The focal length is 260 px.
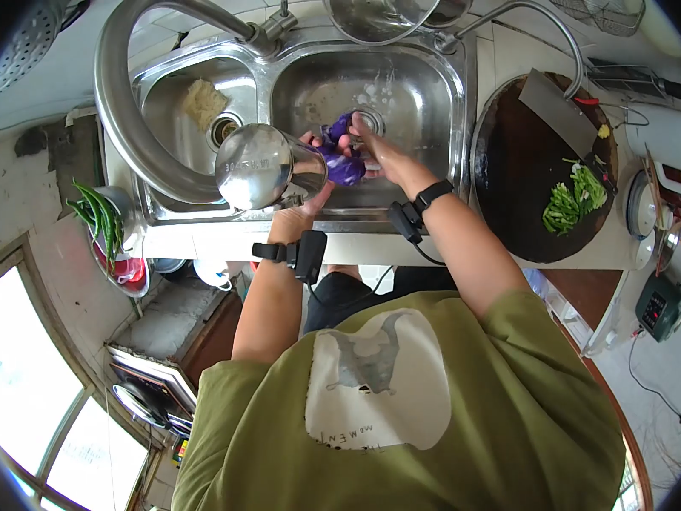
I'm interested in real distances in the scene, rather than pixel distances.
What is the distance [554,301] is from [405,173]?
172.6 centimetres

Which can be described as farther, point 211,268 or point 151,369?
point 211,268

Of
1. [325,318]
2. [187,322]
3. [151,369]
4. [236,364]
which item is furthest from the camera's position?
[187,322]

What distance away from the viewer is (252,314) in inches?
13.13

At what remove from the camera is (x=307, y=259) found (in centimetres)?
33.6

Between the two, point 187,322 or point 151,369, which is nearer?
point 151,369

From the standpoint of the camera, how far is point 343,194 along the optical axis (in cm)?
65.9

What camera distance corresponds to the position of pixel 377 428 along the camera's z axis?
168 mm

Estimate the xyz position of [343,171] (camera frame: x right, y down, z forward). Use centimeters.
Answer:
(0.4, -12.6, 37.9)

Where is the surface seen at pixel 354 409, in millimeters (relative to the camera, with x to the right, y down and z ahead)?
(11, 129, 191)

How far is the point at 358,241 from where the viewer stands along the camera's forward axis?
492 mm

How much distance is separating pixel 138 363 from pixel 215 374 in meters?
0.899

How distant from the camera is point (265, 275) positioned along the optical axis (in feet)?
1.137

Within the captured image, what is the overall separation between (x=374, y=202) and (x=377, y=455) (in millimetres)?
566

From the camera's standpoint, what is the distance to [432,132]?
1.635 ft

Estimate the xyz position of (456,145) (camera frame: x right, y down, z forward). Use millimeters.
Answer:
(210, -200, 412)

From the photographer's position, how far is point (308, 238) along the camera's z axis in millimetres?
344

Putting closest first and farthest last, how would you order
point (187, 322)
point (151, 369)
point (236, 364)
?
point (236, 364)
point (151, 369)
point (187, 322)

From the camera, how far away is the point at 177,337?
96.7cm

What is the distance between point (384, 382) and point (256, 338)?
181mm

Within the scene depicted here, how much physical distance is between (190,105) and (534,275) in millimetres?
1642

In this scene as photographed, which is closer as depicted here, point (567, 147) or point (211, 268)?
point (567, 147)

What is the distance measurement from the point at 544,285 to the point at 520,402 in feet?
4.274
